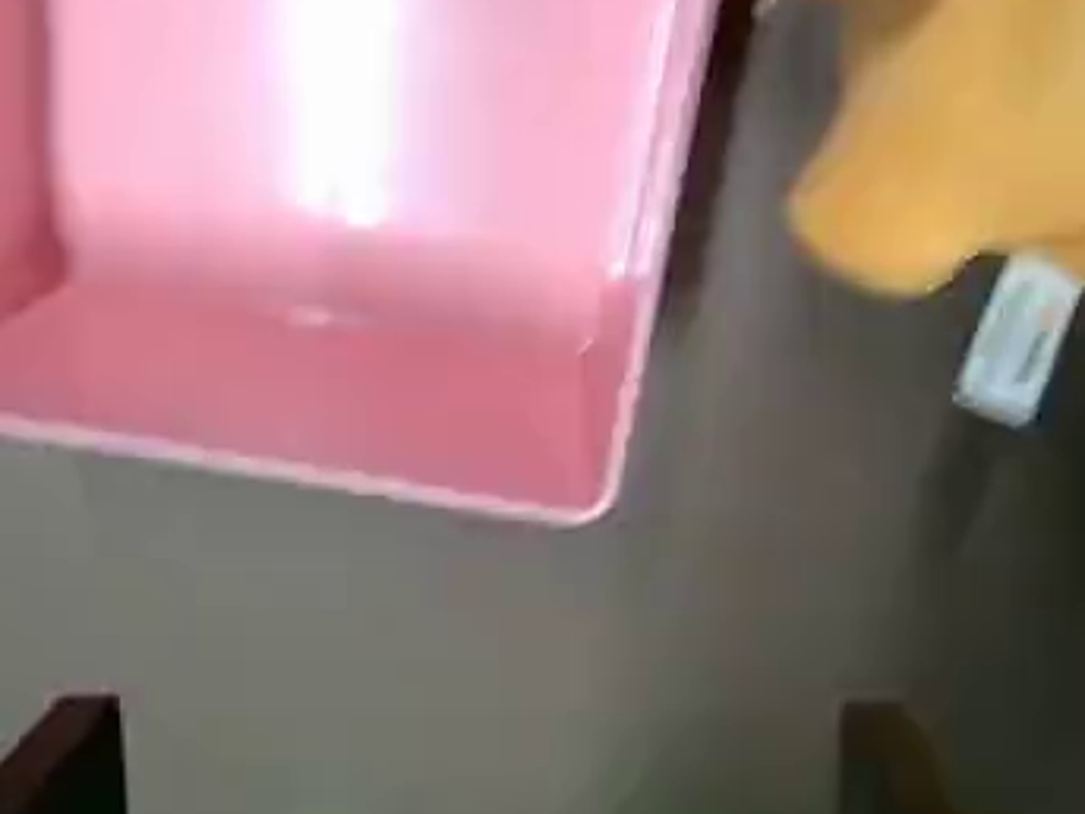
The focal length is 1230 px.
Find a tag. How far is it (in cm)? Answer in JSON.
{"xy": [1014, 351], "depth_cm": 34.1}
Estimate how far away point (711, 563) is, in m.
0.521
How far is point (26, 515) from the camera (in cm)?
53.2
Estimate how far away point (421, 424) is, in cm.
43.2
